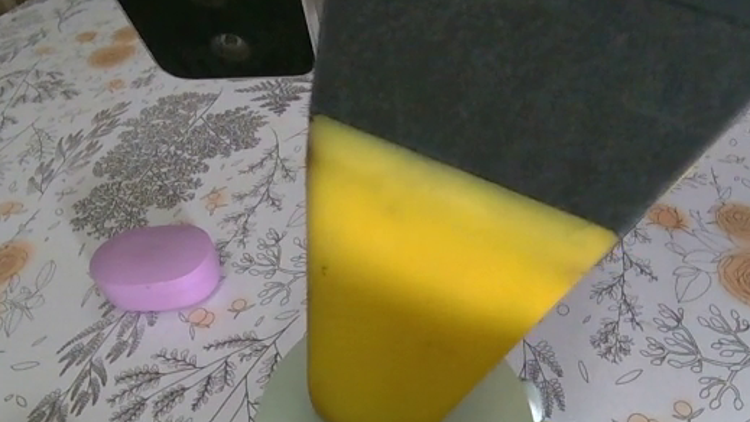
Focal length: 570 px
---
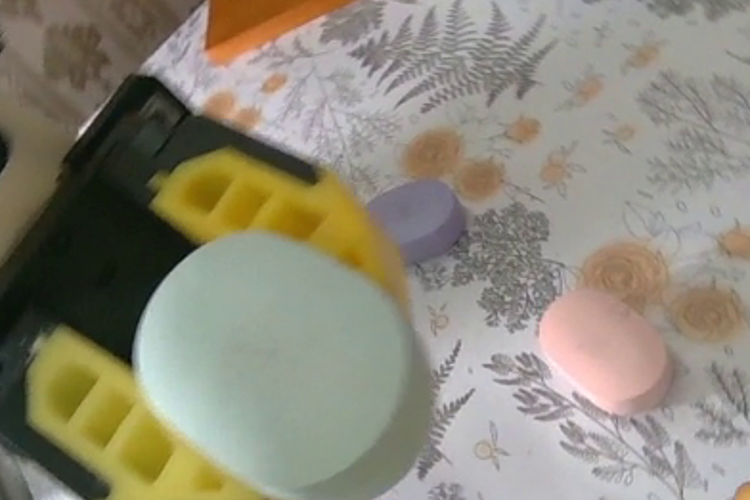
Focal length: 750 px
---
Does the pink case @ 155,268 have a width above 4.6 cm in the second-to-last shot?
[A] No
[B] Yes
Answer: B
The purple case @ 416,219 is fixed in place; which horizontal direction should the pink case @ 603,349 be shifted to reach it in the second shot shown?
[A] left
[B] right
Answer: A
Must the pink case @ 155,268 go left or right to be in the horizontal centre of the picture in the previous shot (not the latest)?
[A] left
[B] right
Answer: B
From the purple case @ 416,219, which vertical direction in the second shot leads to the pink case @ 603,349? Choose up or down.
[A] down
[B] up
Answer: A
